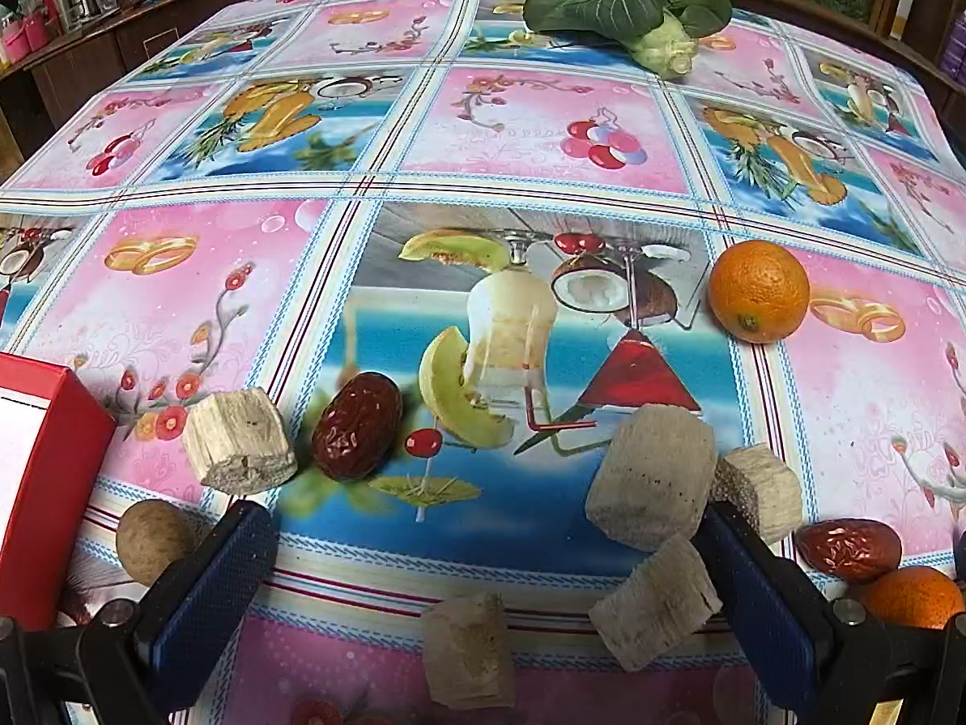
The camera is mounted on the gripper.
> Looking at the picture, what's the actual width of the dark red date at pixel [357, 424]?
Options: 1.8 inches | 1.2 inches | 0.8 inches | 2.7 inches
0.8 inches
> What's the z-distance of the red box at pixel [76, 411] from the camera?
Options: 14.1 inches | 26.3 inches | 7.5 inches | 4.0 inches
4.0 inches
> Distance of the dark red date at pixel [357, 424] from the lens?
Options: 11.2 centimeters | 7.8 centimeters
11.2 centimeters
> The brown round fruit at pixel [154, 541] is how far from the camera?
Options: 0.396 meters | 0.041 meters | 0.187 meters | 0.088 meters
0.088 meters
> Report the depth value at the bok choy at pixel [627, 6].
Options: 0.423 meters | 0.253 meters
0.253 meters
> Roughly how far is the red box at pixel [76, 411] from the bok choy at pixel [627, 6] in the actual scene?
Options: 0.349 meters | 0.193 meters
0.349 meters
